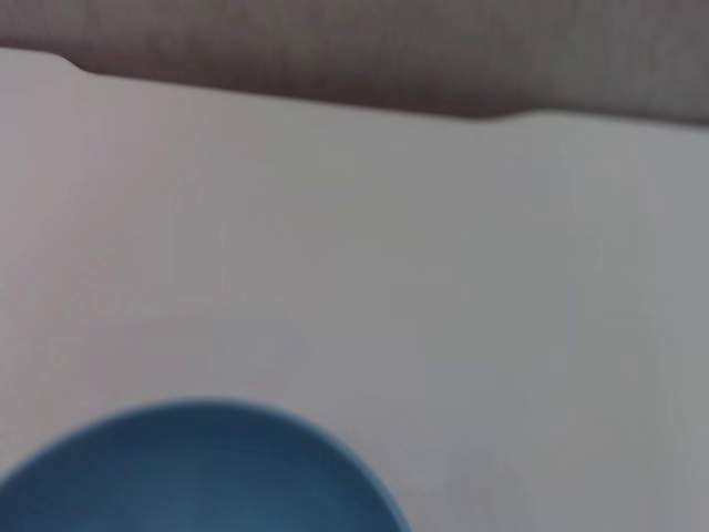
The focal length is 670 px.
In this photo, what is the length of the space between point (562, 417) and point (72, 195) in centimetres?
31.9

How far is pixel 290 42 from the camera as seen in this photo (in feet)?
1.701

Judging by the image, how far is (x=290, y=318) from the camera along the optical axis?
35.4cm

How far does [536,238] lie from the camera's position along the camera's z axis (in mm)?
407

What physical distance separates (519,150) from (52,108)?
341 millimetres

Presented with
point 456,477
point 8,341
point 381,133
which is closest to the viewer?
point 456,477

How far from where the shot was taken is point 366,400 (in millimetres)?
317

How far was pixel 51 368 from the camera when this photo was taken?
0.328 metres

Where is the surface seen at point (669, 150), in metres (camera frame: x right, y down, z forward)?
(0.218, -0.083, 0.480)

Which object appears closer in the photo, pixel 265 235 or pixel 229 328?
pixel 229 328

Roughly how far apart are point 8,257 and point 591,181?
364 millimetres

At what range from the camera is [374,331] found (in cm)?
34.9

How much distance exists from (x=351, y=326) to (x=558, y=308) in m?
0.113

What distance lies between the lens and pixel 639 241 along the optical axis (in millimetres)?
408

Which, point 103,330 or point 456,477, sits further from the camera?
point 103,330

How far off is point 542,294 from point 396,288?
0.081 m

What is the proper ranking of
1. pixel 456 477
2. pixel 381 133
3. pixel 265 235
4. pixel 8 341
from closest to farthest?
pixel 456 477 → pixel 8 341 → pixel 265 235 → pixel 381 133

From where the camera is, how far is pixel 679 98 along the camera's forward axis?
495 millimetres

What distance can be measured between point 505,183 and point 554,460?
205 millimetres

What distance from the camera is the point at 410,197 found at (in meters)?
0.433

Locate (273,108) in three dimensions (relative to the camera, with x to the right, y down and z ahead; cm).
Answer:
(-6.7, -12.0, 50.7)

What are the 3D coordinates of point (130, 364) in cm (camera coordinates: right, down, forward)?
(-11.3, 4.7, 33.0)

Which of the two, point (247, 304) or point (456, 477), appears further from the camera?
point (247, 304)
